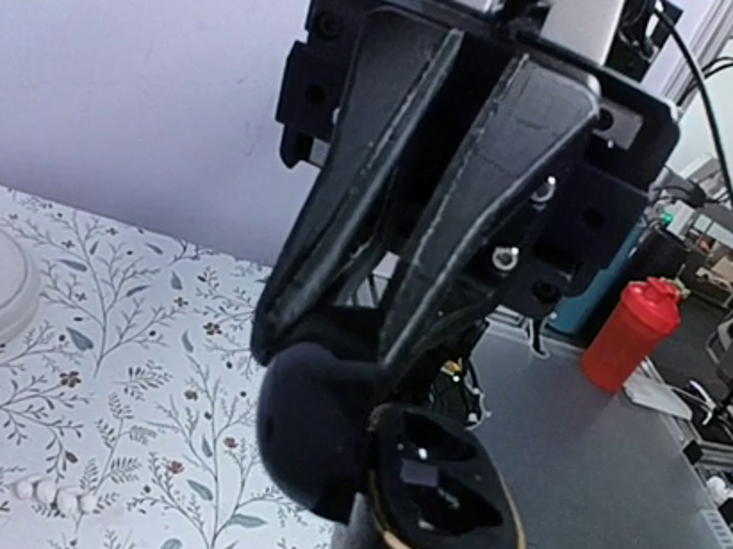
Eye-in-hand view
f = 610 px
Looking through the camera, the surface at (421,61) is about 11.9 cm away.
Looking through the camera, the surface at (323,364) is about 7.7 cm away.
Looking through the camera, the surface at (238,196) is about 70.9 cm away.
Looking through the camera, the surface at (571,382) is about 78.7 cm away.
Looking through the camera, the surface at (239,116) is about 66.2 cm away.
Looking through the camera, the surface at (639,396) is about 82.8 cm away.
